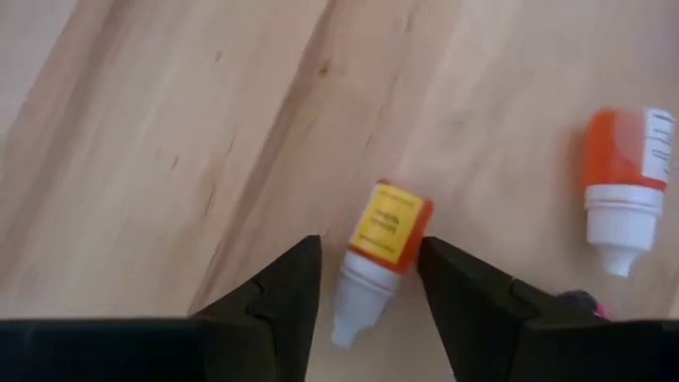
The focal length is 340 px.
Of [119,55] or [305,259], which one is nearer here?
[305,259]

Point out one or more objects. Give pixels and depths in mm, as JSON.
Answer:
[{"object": "small yellow-labelled bottle", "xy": [384, 236], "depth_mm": 96}, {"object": "orange-labelled bottle", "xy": [623, 175], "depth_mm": 95}]

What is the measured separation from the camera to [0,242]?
0.371 feet

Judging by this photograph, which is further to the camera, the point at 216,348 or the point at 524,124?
the point at 524,124

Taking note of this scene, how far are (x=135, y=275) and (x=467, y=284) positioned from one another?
0.100 meters

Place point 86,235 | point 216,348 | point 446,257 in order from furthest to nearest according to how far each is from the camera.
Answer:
point 86,235 → point 446,257 → point 216,348

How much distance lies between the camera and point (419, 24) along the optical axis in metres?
0.112

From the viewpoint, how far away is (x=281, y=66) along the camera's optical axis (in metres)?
0.113

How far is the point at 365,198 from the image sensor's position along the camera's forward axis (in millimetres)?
107

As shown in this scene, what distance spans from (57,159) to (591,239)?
0.561 ft

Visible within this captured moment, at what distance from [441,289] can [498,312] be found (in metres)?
0.026

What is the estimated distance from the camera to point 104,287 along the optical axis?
4.29 inches

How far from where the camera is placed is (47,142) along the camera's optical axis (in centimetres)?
11.6

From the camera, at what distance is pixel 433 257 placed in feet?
0.307

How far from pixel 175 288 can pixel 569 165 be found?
0.418 ft

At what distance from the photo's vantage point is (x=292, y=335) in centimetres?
7.1

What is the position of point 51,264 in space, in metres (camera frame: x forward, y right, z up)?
(0.111, -0.095, -0.023)

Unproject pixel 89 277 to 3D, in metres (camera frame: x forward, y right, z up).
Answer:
(0.110, -0.082, -0.027)
